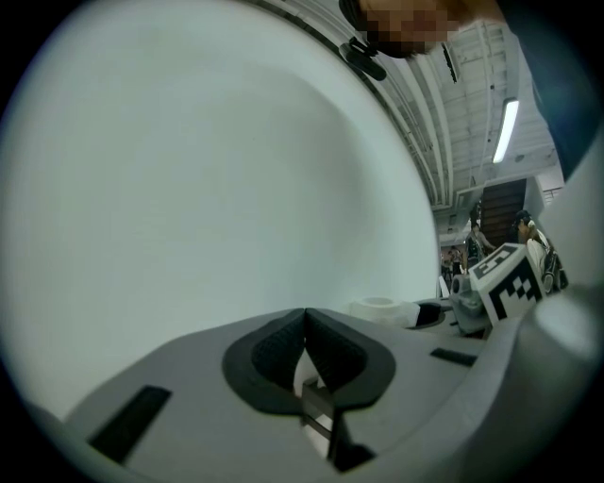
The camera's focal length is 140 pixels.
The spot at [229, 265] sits 9.9 cm from the camera.
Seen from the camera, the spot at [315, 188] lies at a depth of 16.8 cm.
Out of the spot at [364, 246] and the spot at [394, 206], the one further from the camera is the spot at [394, 206].
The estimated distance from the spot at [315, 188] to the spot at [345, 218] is 6.4 cm.
